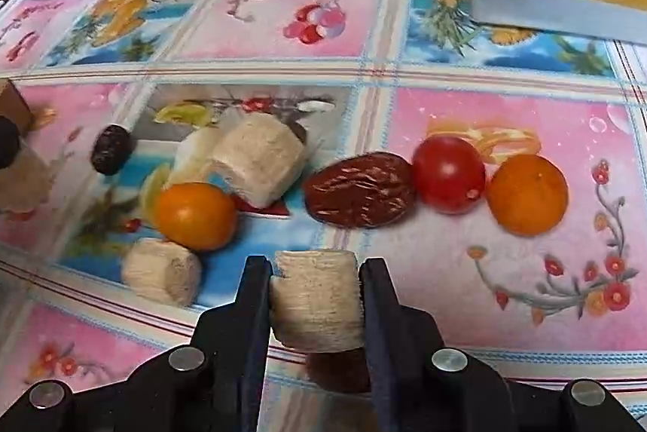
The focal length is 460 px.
To place a cup beside the dark date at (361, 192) on the side away from the beige chunk at (260, 154), should it go right or left of the dark date in the image?
Right
Suppose the photo is turned upside down. Does the pale cylindrical chunk at (160, 270) end up nearer the top than the beige chunk at (260, 154)?
Yes
In pixel coordinates, is x of the beige chunk at (260, 154) minus x of the dark date negative or positive?
Negative
